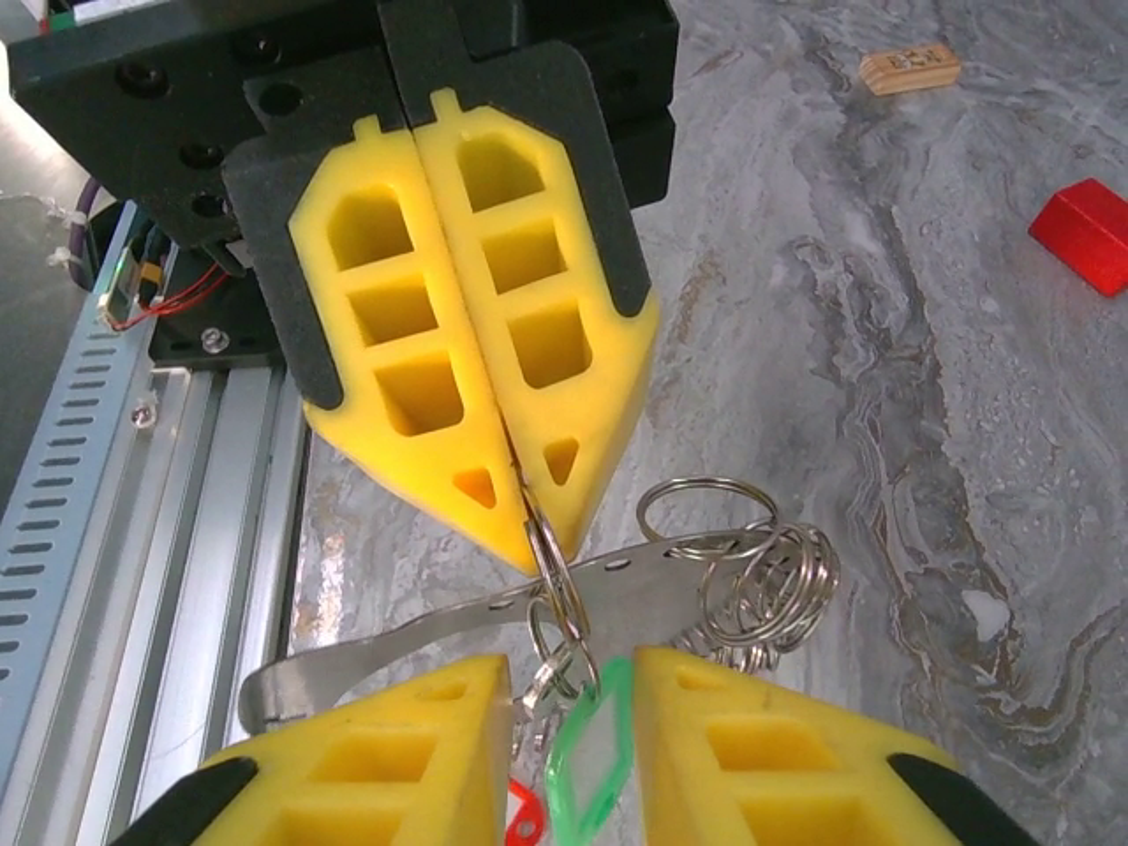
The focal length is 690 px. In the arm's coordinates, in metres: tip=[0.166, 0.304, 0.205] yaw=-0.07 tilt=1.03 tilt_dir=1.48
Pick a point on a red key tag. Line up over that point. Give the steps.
Red key tag: at (522, 806)
Spot straight below the gripper: (559, 809)
Error right in the image ≈ -0.013 m
Error up in the image ≈ 0.001 m
Image right, in the arm's axes = (cos(yaw), sin(yaw)) = (cos(-0.07), sin(-0.07)) = (0.998, -0.070)
Image up, in the arm's axes = (-sin(yaw), cos(yaw)) = (0.070, 0.998)
Move = error right · image right + error up · image up = -0.013 · (0.998, -0.070) + 0.001 · (0.070, 0.998) = (-0.013, 0.002) m
Goal = tip + move = (0.166, 0.304) + (-0.013, 0.002) = (0.153, 0.306) m
Length of the move = √((-0.013)² + 0.002²) = 0.013 m
Lined up before moving (within 0.02 m)? 0.013 < 0.02, so yes
